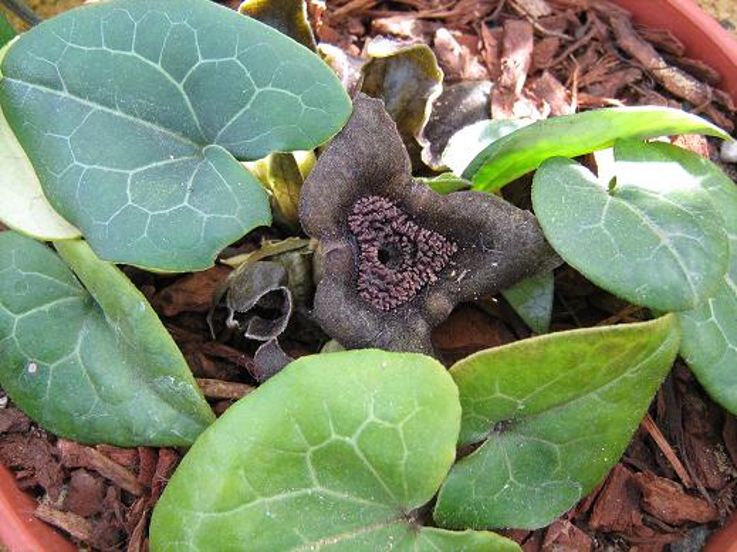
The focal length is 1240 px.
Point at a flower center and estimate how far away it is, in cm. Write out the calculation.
Location: (394, 253)
Endpoints: (365, 197), (416, 294)
Apparent span = √((416 - 365)² + (294 - 197)²) = 110 px
Physical span ≈ 2.2 cm
Distance = focal length · physical span / apparent span = 1240 · 2.2 / 110 = 24.8 cm
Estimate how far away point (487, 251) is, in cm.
25.1
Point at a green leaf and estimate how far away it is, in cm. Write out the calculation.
Location: (324, 461)
Endpoints: (154, 512), (457, 424)
Apparent span = √((457 - 154)² + (512 - 424)²) = 316 px
Physical span ≈ 5.8 cm
Distance = focal length · physical span / apparent span = 1240 · 5.8 / 316 = 22.8 cm
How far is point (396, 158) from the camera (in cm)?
24.8
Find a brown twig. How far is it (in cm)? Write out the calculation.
Location: (666, 450)
Endpoints: (645, 416), (692, 487)
Apparent span = √((692 - 645)² + (487 - 416)²) = 85 px
Physical span ≈ 1.8 cm
Distance = focal length · physical span / apparent span = 1240 · 1.8 / 85 = 26.3 cm
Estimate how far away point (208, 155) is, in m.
0.24
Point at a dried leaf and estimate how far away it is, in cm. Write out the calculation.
Location: (453, 117)
Endpoints: (422, 159), (480, 81)
Apparent span = √((480 - 422)² + (159 - 81)²) = 97 px
Physical span ≈ 2.3 cm
Distance = focal length · physical span / apparent span = 1240 · 2.3 / 97 = 29.4 cm
